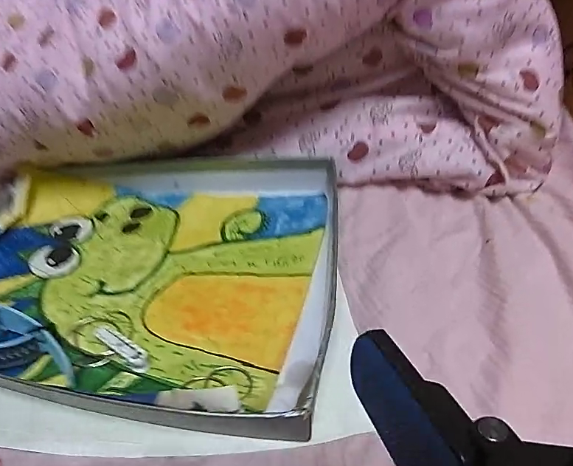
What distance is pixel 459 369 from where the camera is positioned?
246mm

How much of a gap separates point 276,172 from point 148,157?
0.428 ft

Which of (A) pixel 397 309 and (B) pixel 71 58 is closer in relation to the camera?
(A) pixel 397 309

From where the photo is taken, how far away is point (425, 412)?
0.083 meters

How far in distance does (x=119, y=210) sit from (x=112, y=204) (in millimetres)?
14

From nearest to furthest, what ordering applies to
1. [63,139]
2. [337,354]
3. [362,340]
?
[362,340], [337,354], [63,139]

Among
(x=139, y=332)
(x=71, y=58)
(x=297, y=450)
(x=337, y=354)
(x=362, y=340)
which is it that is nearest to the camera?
(x=362, y=340)

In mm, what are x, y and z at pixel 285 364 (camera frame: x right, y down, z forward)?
(2, 80, 273)

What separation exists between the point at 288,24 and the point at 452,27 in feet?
0.444

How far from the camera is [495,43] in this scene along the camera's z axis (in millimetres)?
320

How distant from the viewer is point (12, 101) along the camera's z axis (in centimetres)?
33.7

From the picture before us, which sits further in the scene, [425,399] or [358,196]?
[358,196]

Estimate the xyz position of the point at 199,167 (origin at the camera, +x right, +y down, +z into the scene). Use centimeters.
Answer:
(-8.1, -6.2, 41.6)

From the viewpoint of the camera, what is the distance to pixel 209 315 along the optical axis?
0.311 metres

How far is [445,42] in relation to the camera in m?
0.334

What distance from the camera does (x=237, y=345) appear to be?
11.31 inches

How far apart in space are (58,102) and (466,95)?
353mm

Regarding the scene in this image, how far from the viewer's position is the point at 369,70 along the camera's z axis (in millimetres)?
411

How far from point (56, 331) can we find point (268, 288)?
16.2cm

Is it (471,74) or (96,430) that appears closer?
(96,430)

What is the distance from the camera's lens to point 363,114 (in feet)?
1.317

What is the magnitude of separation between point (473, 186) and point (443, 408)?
316mm

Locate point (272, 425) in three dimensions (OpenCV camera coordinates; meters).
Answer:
(-0.003, 0.098, 0.219)
